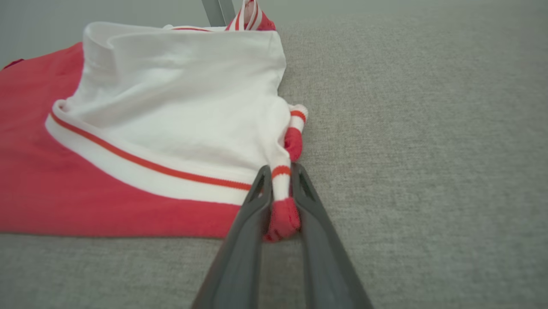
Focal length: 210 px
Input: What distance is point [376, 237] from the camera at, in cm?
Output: 8.2 cm
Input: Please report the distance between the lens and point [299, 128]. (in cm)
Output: 10.8 cm
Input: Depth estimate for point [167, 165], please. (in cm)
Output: 10.9 cm
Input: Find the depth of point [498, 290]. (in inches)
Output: 2.6 in
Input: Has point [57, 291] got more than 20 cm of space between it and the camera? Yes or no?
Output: No
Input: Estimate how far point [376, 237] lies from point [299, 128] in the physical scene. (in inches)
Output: 2.3 in
